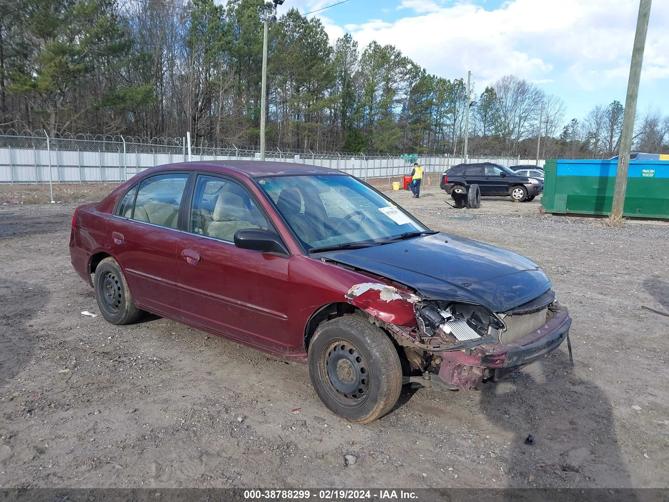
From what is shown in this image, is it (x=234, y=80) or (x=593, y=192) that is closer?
(x=593, y=192)

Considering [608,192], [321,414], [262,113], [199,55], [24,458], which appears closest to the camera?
[24,458]

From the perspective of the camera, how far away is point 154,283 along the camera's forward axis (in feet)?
14.8

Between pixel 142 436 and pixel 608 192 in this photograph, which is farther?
pixel 608 192

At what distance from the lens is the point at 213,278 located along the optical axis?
13.2 ft

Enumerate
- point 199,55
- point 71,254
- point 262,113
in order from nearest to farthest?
point 71,254 < point 262,113 < point 199,55

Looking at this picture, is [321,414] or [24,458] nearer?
[24,458]

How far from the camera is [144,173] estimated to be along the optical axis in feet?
16.6

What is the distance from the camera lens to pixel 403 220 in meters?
4.60

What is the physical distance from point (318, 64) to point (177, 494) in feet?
160

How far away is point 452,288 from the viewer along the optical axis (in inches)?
126

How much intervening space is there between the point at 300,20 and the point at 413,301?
4880 cm

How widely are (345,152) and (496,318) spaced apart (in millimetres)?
55734

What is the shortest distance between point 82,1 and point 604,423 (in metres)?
34.9

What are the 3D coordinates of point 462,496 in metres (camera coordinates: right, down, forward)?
(0.68, 1.30, 2.70)

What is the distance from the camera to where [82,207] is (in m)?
5.58

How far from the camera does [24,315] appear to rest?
5.35m

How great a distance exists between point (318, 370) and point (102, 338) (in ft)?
8.08

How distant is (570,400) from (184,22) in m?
46.6

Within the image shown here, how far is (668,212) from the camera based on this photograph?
1482 centimetres

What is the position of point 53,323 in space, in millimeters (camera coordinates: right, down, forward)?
(-2827, 733, 5129)

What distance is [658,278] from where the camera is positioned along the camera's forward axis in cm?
758

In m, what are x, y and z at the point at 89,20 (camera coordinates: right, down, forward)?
(-14.83, -13.94, 30.81)
